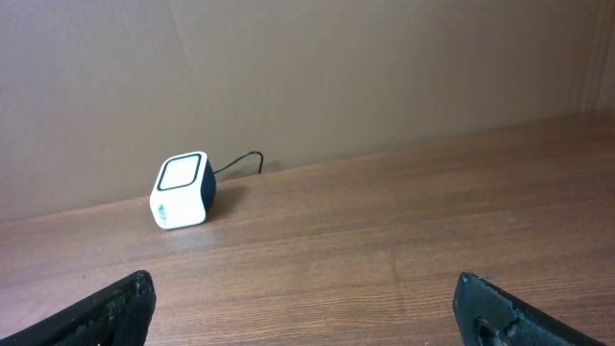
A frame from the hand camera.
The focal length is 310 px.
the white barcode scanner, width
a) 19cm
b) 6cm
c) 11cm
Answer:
c
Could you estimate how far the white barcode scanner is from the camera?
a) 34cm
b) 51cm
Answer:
b
